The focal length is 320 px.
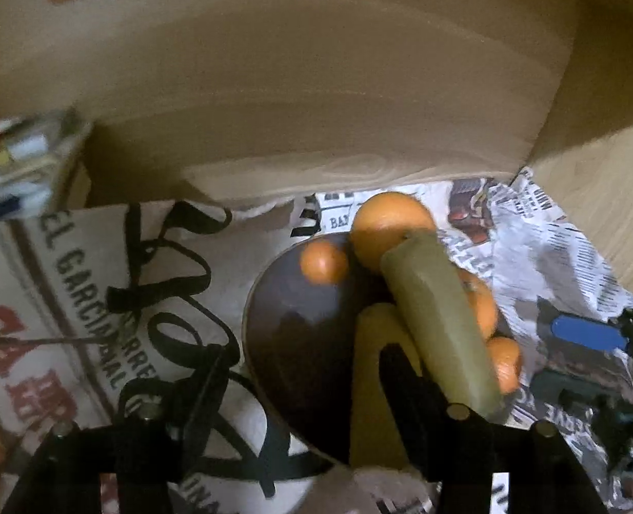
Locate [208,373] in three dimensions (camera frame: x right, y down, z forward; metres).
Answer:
(-0.034, 0.037, 0.090)

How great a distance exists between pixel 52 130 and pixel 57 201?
2.83 inches

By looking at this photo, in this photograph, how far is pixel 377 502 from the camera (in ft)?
0.43

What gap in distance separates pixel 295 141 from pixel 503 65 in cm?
24.1

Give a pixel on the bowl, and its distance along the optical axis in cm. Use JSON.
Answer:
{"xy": [290, 329], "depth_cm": 19.2}

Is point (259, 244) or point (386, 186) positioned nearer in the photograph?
point (259, 244)

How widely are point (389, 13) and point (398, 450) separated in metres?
0.27

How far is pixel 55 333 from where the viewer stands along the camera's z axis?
0.336 ft

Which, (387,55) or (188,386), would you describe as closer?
(188,386)

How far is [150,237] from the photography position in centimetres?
12.9

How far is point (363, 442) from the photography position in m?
0.11

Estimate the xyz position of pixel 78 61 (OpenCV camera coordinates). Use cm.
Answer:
(-13.9, -11.8, 11.9)

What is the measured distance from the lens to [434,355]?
0.15m

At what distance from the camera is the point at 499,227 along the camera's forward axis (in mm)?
351

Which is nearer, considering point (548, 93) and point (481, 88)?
point (481, 88)

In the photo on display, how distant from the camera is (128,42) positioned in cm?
12.9

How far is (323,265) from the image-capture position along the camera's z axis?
0.22 m

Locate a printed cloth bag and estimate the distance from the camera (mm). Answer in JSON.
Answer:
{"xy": [48, 298], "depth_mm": 93}

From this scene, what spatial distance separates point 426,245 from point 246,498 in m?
0.16
